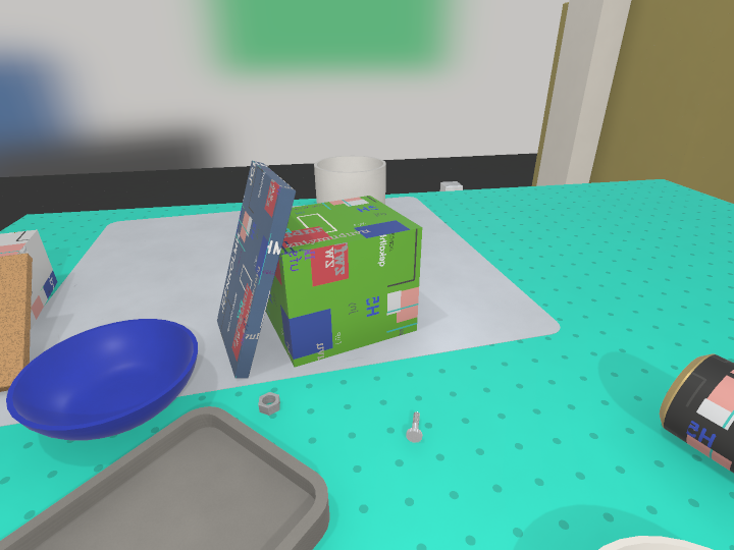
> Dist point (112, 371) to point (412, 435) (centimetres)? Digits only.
21.7
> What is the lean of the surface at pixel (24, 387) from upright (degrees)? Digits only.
20
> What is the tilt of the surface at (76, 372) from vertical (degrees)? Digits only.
43
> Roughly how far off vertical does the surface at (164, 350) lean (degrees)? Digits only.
41
